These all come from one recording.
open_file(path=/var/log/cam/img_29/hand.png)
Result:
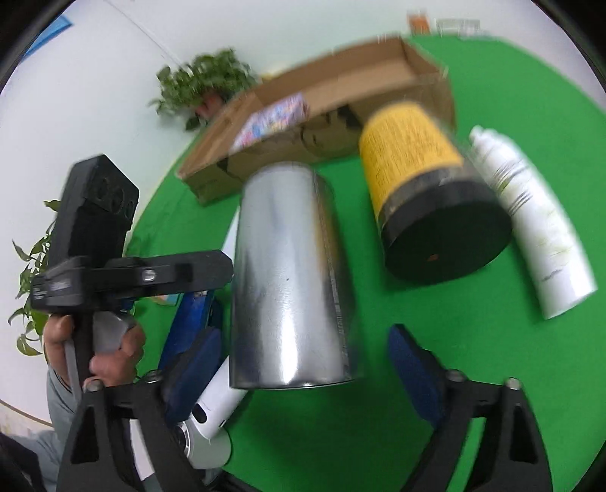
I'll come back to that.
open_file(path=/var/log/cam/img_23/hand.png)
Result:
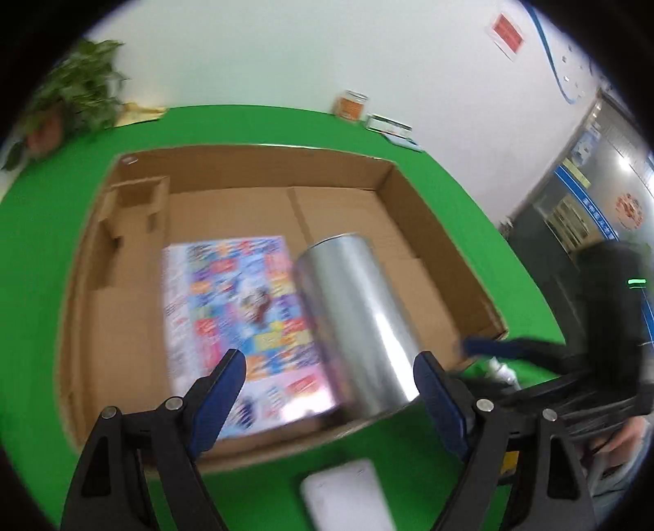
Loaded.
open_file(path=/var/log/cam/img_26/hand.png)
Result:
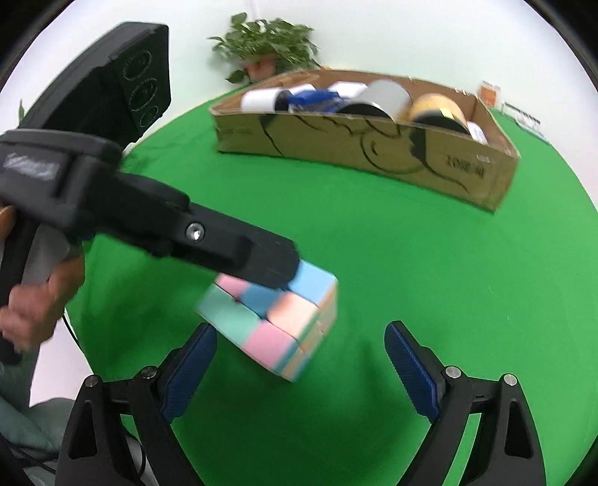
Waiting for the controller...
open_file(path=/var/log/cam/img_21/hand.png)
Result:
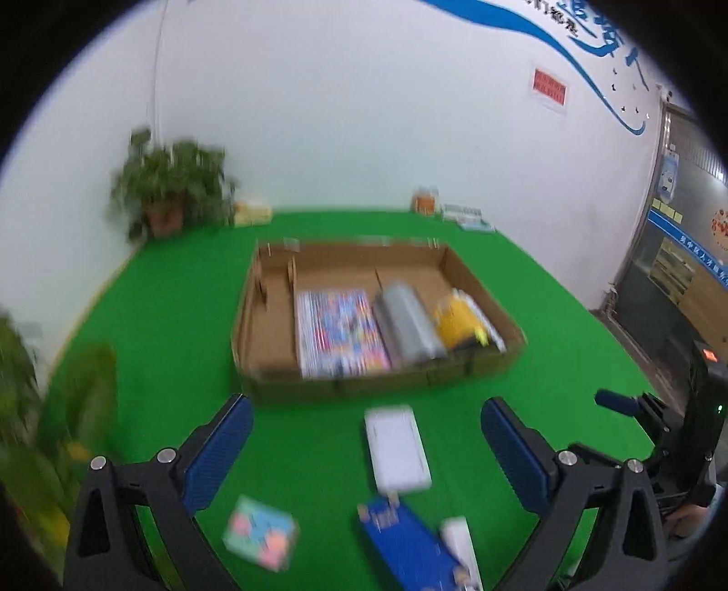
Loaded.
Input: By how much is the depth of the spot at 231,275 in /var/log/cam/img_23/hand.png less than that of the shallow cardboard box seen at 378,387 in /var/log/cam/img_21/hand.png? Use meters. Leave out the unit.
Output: 0.140
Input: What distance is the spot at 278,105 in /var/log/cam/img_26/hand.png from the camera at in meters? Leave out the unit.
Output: 0.255
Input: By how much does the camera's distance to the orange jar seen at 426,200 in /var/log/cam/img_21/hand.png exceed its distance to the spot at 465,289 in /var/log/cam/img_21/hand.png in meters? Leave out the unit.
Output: 0.416
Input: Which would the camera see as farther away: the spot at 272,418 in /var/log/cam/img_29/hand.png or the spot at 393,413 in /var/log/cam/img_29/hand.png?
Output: spot at 272,418 in /var/log/cam/img_29/hand.png
